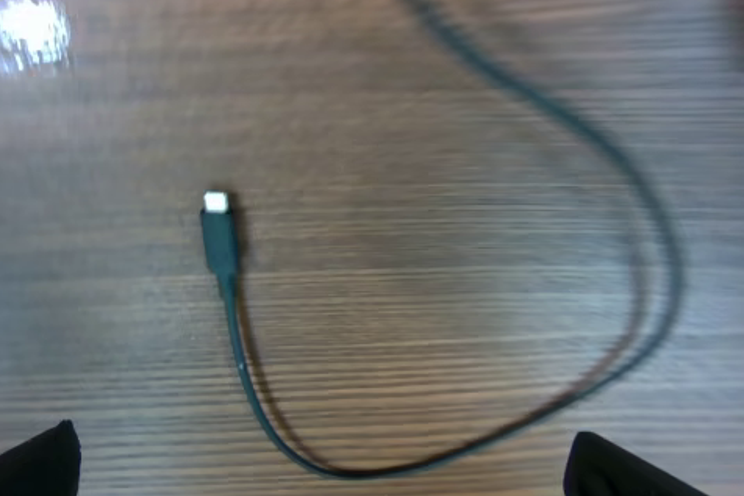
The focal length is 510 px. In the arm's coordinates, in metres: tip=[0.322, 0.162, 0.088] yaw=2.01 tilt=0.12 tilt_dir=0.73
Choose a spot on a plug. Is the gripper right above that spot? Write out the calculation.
Plug: pixel (219, 226)
Where the gripper would land: (315, 225)
Error right in the image ≈ -0.032 m
Error up in the image ≈ 0.003 m
Image right, in the arm's axes = (cos(yaw), sin(yaw)) = (cos(2.01), sin(2.01)) = (-0.425, 0.905)
Image up, in the arm's axes = (-sin(yaw), cos(yaw)) = (-0.905, -0.425)
Move = error right * image right + error up * image up = -0.032 * (-0.425, 0.905) + 0.003 * (-0.905, -0.425) = (0.011, -0.030) m
Goal = tip + move = (0.322, 0.162) + (0.011, -0.030) = (0.333, 0.132) m
Distance to move = sqrt(0.011^2 + (-0.030)^2) = 0.032 m
Lined up (within 0.02 m)? 0.032 >= 0.02, so no
